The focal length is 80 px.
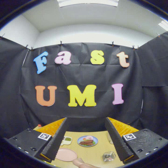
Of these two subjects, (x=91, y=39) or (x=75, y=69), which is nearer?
(x=75, y=69)

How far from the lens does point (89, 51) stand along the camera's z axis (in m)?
0.952

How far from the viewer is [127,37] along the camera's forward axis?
0.995 meters

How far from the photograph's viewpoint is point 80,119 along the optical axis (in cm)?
85.1

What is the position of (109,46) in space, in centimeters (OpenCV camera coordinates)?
(38.3, -65.1, 96.5)

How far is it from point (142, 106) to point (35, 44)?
219.7cm

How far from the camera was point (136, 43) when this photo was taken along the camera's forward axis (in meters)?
0.962

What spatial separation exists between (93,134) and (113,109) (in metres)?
0.449

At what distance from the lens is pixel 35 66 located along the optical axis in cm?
93.2

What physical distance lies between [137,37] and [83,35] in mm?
1175

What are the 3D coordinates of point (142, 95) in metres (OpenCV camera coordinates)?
(0.814, 0.185, 0.792)

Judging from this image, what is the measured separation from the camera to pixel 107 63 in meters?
0.932

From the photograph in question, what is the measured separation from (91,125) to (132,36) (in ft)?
6.639

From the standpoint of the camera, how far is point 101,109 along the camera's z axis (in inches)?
33.81

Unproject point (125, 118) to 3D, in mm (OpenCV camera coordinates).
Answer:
(555, 535, 816)

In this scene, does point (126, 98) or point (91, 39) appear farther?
point (91, 39)

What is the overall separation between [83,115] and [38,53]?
1228 mm

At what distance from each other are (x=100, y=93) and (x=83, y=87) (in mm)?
230

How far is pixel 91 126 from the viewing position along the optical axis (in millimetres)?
833

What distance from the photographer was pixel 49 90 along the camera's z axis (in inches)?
35.18
